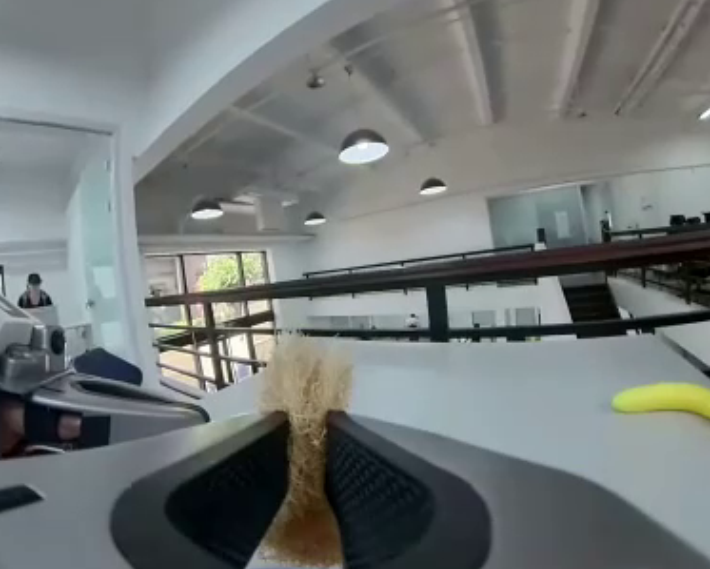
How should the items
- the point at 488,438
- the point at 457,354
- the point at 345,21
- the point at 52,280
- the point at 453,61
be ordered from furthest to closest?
the point at 453,61 > the point at 52,280 > the point at 345,21 > the point at 457,354 > the point at 488,438

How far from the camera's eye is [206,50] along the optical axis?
132.0cm

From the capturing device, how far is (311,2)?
0.962m

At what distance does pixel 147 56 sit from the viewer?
1.734 m

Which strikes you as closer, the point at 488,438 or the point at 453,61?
the point at 488,438

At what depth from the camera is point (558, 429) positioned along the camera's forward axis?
1.215 ft

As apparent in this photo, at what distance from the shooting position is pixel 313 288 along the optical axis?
1.184 m

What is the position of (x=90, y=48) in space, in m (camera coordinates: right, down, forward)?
(-2.109, -1.960, 1.317)

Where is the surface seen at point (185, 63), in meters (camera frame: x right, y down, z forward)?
(-1.113, -1.516, 1.436)

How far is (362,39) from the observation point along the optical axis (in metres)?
2.734

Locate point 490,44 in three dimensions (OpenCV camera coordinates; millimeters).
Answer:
(1939, -3183, 3061)

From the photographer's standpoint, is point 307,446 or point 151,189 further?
point 151,189

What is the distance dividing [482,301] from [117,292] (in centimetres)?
616.1

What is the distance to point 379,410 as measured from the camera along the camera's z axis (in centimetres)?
52.0

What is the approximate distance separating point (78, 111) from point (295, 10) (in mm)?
1874

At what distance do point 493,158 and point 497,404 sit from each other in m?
6.123

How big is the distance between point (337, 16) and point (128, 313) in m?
2.403

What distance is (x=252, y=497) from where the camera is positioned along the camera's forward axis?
79mm

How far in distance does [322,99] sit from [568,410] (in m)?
4.542

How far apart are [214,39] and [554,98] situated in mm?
5812

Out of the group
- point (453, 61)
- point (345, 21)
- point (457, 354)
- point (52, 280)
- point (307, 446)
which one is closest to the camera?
point (307, 446)

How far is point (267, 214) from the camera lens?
206.45 inches

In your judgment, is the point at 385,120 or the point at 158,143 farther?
the point at 385,120
